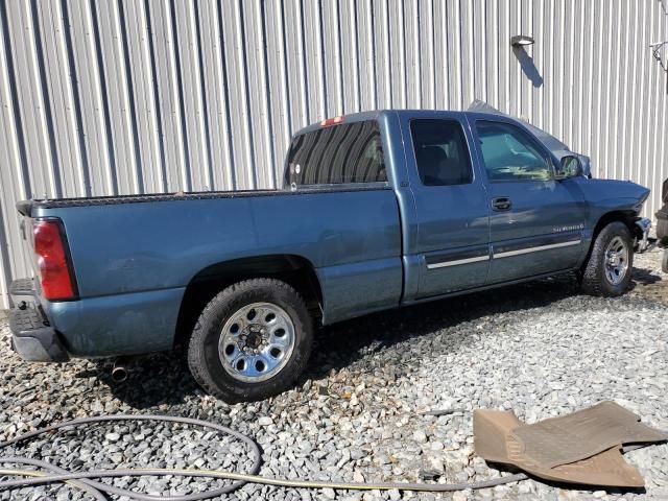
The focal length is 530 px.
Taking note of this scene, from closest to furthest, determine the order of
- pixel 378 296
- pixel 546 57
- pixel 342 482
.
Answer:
pixel 342 482 < pixel 378 296 < pixel 546 57

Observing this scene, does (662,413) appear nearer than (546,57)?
Yes

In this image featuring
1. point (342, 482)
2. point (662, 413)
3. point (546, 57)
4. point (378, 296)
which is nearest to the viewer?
point (342, 482)

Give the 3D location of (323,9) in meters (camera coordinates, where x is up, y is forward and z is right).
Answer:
(3.24, 7.11, -0.15)

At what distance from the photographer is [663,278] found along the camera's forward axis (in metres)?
6.60

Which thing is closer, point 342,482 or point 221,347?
point 342,482

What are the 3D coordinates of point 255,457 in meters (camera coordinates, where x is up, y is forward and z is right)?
(-1.12, 2.85, -0.42)

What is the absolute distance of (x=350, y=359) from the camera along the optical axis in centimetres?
416

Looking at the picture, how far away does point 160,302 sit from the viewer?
308 centimetres

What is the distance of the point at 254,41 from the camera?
6750 millimetres

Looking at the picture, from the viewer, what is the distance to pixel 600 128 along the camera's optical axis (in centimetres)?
1027

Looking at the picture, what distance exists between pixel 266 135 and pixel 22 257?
3.19 metres

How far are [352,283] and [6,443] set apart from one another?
230 cm

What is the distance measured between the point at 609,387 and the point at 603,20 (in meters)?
9.05

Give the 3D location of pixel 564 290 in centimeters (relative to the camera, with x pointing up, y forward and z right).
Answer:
(-45, 589, 256)

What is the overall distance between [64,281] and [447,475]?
2245 mm

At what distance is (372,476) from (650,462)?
1410 millimetres

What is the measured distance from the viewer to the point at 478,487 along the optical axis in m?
2.58

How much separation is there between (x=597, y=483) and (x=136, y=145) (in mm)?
5635

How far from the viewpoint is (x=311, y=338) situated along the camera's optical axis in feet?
12.0

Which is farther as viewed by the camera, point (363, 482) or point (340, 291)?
point (340, 291)

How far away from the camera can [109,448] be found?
3.00 m

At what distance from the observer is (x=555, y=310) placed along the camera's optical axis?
5137mm
